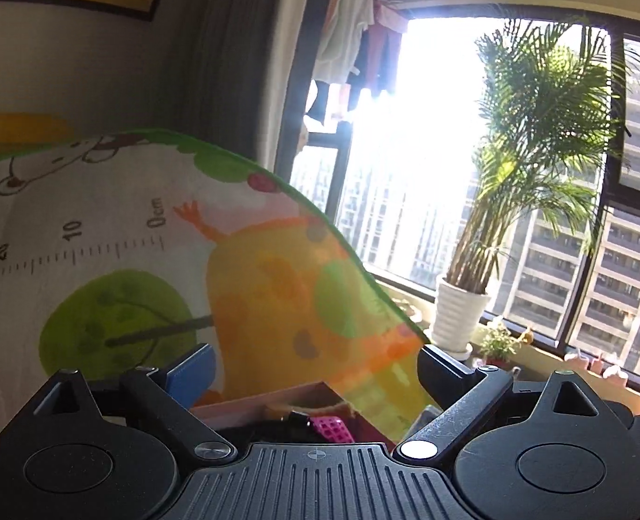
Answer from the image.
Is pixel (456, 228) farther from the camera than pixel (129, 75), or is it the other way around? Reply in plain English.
Comparing pixel (129, 75) and pixel (456, 228), the more distant object is pixel (456, 228).
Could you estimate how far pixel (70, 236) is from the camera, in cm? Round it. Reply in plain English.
The distance between the lens and pixel (70, 236) is 31 cm.
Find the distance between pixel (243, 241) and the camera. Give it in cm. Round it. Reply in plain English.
In camera coordinates, pixel (243, 241) has a depth of 40 cm.
